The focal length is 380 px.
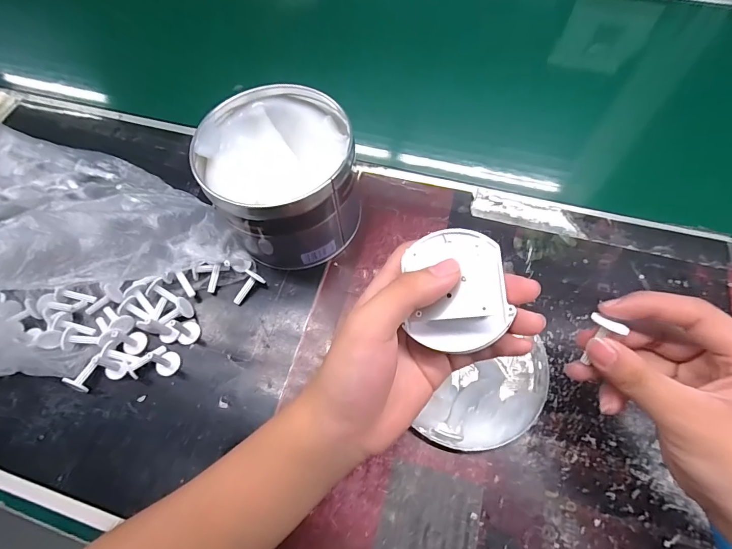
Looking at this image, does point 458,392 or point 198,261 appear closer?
point 458,392

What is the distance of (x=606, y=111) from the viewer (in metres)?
0.817

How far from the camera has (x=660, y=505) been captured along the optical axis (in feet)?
0.881

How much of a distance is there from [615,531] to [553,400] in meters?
0.091

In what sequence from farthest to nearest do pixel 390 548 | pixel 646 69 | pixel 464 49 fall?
pixel 464 49 > pixel 646 69 > pixel 390 548

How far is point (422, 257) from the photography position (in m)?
0.216

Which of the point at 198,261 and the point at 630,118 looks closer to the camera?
the point at 198,261

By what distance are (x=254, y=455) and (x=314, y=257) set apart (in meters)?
0.188

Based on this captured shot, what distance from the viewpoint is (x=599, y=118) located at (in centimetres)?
83.8

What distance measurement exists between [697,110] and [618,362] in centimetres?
73.8

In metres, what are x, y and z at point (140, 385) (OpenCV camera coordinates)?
(-0.190, 0.093, 0.320)

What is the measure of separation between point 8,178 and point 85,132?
98 mm

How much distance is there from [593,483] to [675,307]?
0.489 feet

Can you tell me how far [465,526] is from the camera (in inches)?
10.65

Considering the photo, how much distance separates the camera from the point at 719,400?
0.203 meters

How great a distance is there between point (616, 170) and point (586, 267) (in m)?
0.642

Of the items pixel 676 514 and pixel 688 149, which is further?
pixel 688 149

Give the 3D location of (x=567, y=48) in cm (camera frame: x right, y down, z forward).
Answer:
(34.5, -38.7, 65.3)

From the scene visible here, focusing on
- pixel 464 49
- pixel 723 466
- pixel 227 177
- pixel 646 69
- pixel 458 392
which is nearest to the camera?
pixel 723 466

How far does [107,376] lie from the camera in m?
0.325

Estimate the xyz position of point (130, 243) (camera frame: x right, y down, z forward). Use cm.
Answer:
(-20.2, -2.7, 32.7)

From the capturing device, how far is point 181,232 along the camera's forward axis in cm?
34.9

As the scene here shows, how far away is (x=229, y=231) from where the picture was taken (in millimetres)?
359
